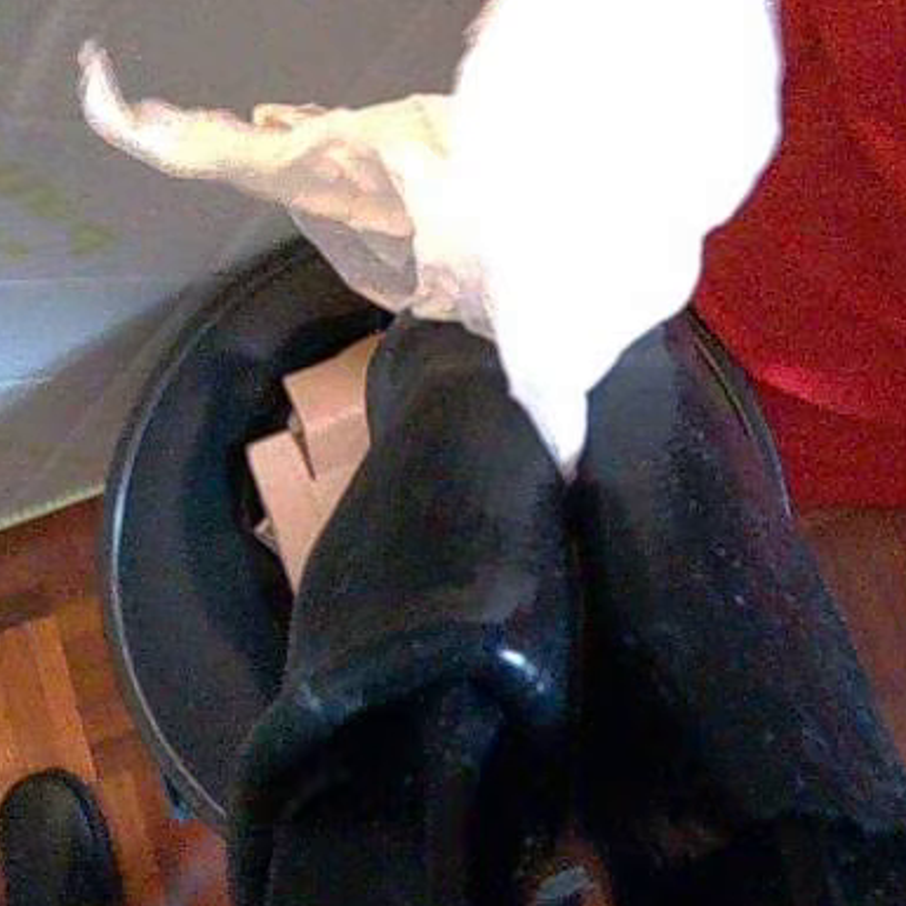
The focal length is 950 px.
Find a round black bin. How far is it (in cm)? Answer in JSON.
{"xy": [196, 591], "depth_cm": 48.1}
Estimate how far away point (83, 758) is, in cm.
67.9
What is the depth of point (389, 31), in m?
0.308
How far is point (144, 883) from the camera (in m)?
0.658
